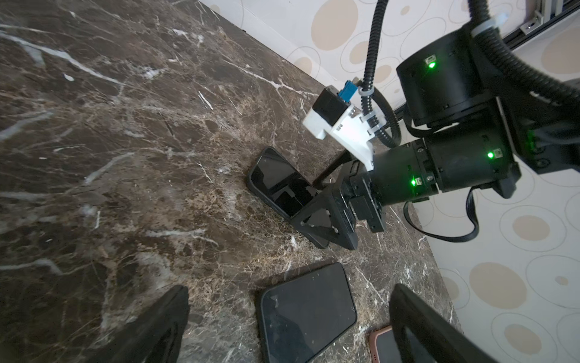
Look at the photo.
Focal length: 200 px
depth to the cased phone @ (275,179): 27.7 cm.
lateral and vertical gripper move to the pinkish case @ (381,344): 13.4 cm right / 23.0 cm down.
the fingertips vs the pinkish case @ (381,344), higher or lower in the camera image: Higher.
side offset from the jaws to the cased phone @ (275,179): 1.3 cm left.
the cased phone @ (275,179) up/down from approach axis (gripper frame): 3.4 cm down.
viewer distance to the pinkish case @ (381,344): 28.4 cm.
